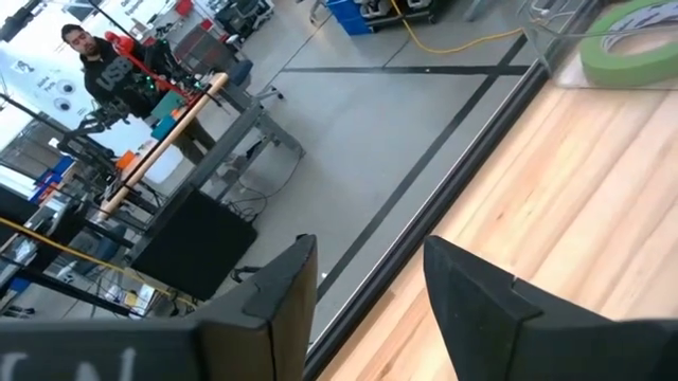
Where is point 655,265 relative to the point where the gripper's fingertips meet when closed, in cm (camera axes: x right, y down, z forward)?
(23.9, 3.8, 16.1)

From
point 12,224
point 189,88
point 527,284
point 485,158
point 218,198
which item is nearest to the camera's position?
point 527,284

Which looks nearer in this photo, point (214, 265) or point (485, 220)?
point (485, 220)

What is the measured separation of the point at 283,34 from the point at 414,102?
11.999ft

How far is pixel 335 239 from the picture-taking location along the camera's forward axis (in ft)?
6.220

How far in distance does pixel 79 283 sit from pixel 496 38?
373.4cm

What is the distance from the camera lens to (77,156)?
8.462 feet

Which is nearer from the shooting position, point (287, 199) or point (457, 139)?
point (457, 139)

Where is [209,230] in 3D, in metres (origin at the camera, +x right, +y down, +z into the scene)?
(-0.877, 0.241, 2.262)

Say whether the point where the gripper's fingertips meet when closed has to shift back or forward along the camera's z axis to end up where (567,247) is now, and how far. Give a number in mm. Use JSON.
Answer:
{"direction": "forward", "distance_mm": 210}

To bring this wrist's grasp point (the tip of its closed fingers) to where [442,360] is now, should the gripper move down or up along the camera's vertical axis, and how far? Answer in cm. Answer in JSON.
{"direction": "down", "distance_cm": 14.2}

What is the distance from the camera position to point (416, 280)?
1.323ft

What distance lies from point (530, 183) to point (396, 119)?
1.919 metres

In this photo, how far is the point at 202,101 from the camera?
2264 mm

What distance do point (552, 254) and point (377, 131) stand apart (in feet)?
6.629

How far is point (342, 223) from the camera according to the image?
1.940 metres

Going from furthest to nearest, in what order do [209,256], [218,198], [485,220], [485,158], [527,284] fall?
1. [218,198]
2. [209,256]
3. [485,158]
4. [485,220]
5. [527,284]

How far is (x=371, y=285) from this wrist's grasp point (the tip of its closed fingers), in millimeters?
326

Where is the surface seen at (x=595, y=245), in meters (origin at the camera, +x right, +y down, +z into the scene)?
(0.228, 0.046, 0.305)

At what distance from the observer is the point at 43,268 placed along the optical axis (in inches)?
87.40

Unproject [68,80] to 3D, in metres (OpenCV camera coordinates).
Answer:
(-3.054, -1.261, 3.787)

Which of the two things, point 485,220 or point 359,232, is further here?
point 359,232

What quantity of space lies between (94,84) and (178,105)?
57.8 cm

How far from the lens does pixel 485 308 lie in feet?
0.230

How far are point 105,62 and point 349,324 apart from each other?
2.753m

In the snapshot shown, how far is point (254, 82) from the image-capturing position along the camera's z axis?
15.512 ft

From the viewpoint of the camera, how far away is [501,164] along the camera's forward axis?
16.72 inches
